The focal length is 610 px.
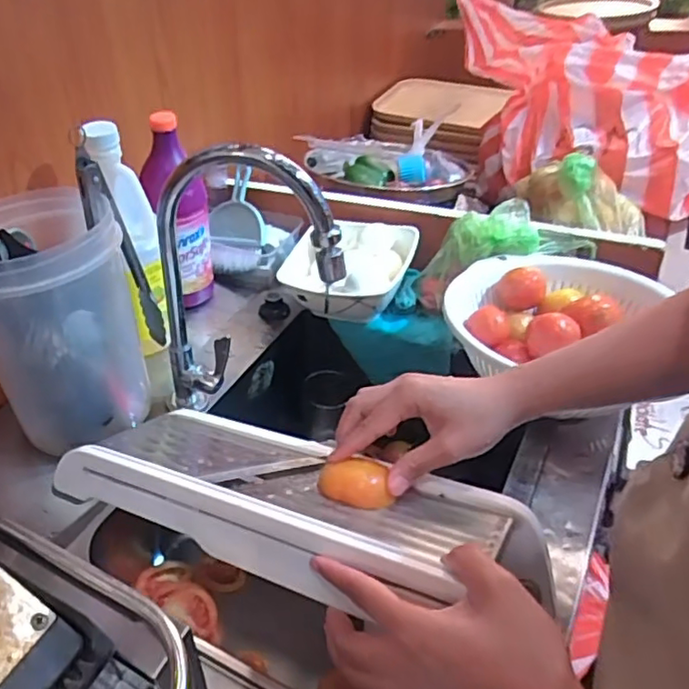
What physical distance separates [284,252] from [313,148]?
24.0 centimetres

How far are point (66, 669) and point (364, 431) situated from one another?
254mm

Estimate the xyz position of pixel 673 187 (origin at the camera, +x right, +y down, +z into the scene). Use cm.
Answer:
(47.6, -23.2, 103.2)

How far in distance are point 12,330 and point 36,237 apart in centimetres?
13.8

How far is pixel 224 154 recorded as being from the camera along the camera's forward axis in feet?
1.59

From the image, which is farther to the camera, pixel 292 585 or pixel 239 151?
pixel 239 151

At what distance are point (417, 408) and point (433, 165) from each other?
62.9cm

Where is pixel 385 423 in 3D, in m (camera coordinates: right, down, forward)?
(0.027, 0.058, 0.456)

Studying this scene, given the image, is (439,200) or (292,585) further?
(439,200)

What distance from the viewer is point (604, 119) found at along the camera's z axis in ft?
3.36

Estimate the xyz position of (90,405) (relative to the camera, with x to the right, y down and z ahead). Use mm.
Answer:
(-250, 61, 562)

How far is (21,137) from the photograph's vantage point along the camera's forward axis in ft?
1.96

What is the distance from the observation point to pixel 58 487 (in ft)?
1.54

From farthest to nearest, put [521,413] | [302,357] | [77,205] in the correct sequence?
[302,357]
[77,205]
[521,413]

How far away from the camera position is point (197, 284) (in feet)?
2.67

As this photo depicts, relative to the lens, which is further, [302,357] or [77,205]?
[302,357]

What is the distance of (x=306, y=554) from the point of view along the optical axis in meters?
0.38

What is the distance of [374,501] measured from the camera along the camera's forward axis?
1.454 ft

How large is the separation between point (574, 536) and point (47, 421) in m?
0.49

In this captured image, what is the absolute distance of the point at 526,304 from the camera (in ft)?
2.36

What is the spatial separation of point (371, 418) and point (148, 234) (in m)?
0.36

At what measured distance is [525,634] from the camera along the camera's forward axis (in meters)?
0.31

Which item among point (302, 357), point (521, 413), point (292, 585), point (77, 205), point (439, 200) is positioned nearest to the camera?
point (292, 585)
